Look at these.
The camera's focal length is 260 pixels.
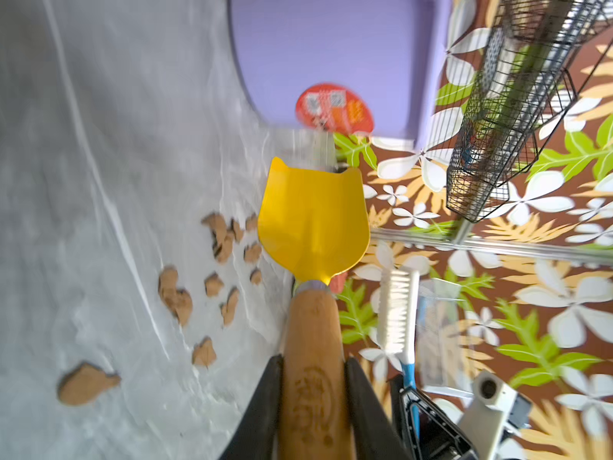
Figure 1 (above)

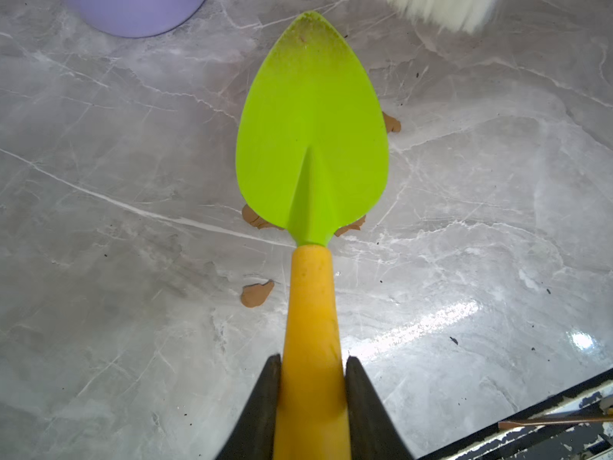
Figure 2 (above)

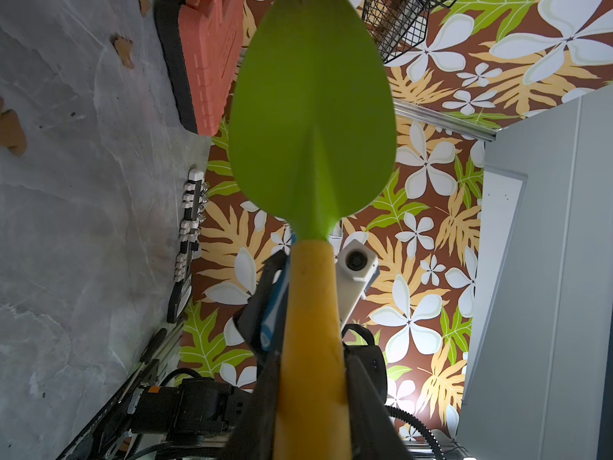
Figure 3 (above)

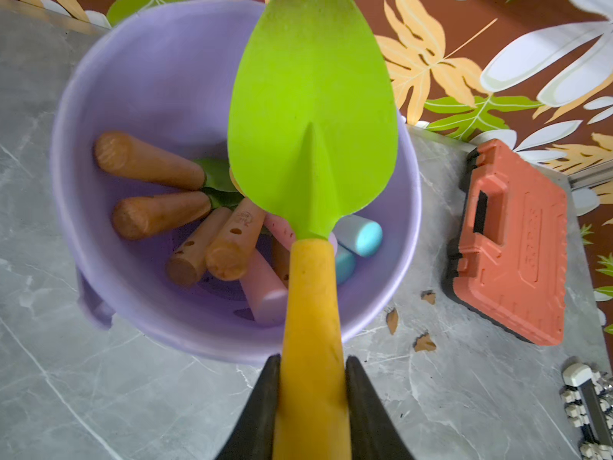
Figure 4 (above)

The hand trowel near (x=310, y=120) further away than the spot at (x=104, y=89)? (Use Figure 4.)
Nope
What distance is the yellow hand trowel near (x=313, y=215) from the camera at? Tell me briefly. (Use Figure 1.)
It's 164 mm away.
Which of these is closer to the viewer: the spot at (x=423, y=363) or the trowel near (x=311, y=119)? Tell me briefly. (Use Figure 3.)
The trowel near (x=311, y=119), it seems.
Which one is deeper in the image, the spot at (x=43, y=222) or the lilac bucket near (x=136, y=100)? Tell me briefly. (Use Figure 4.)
The spot at (x=43, y=222) is further away.
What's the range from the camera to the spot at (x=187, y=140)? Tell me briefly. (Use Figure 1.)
214 mm.
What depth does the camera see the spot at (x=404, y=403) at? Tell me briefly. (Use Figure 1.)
It's about 262 mm away.
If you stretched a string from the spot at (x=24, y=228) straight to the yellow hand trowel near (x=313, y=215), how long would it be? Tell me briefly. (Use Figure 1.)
It's about 144 mm.
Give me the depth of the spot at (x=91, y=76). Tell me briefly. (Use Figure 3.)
It's about 219 mm away.
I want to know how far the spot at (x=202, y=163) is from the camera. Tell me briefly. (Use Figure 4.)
Roughly 229 mm from the viewpoint.
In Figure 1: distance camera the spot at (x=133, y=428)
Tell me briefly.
The spot at (x=133, y=428) sits about 187 mm away.
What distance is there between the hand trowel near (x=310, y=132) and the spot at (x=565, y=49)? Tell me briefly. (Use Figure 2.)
Roughly 315 mm.
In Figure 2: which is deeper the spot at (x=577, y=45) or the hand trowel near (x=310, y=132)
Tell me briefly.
The spot at (x=577, y=45) is further away.
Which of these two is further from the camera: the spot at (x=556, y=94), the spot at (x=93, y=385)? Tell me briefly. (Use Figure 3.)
Farther: the spot at (x=556, y=94)
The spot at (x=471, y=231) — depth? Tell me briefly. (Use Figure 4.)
Maybe 374 mm.
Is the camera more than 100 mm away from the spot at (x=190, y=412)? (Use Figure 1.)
Yep
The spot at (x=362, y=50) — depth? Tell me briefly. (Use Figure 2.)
About 250 mm from the camera.
